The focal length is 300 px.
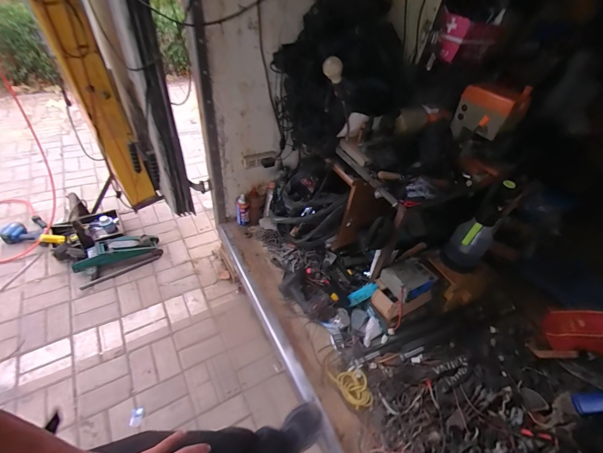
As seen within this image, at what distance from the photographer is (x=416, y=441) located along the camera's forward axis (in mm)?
908

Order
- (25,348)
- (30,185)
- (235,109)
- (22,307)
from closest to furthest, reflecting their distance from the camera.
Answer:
1. (235,109)
2. (25,348)
3. (22,307)
4. (30,185)

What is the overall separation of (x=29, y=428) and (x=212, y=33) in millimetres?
1045

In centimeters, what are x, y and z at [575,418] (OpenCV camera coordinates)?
(84.3, 58.9, 91.2)

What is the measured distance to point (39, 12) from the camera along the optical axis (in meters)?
0.909

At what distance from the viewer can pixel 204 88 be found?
1065 mm

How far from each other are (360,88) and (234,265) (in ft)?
2.978

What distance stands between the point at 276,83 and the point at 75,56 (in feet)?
2.260

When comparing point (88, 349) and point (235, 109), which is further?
point (88, 349)

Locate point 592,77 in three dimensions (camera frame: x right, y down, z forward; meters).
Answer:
(1.644, -0.844, 1.676)

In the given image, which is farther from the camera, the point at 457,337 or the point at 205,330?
the point at 205,330

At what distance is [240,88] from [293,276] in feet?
2.545

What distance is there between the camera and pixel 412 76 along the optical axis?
1074 mm

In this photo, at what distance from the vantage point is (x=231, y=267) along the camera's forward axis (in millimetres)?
1617

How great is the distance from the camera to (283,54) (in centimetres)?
108.9

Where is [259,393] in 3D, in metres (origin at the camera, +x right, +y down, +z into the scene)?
(-0.175, 0.691, 1.227)

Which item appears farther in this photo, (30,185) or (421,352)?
(30,185)

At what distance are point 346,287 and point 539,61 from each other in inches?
58.17

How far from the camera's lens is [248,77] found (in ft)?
3.567

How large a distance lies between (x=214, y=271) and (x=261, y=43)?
44.83 inches

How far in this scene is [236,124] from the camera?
1195 millimetres

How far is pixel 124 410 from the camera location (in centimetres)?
116.6

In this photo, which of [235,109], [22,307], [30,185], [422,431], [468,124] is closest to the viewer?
[422,431]
